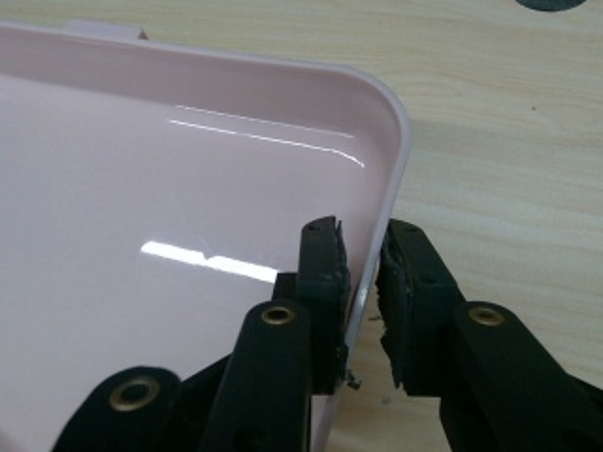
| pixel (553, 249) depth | 0.182 meters. |
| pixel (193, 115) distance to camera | 0.185 meters. |
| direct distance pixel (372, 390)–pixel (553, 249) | 0.105 meters. |
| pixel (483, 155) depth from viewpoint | 0.202 meters. |
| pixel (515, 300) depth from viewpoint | 0.179 meters. |
